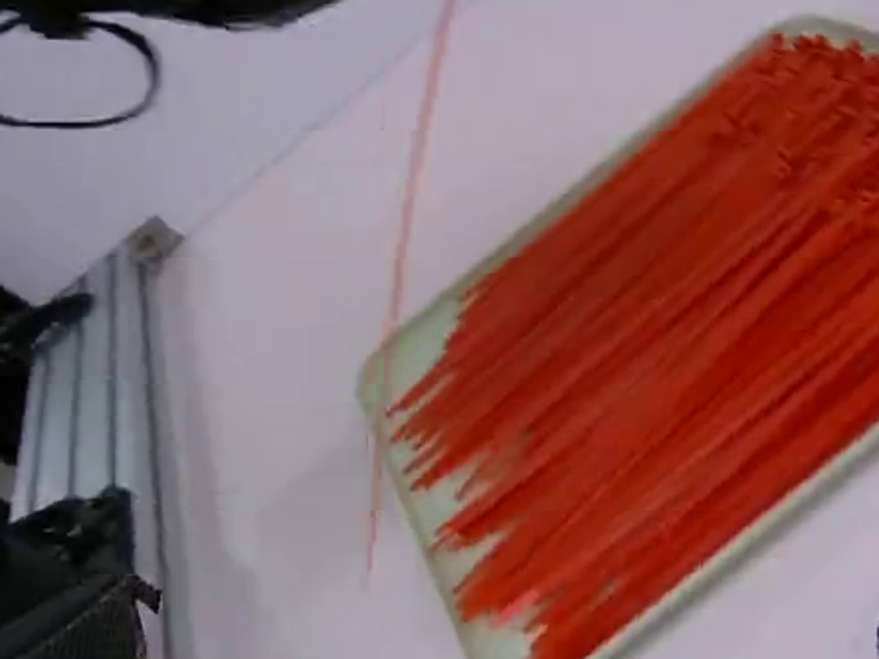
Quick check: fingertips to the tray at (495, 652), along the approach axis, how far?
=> 17.3 centimetres
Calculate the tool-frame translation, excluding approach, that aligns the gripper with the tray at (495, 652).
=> left 0.9 centimetres, down 20.2 centimetres
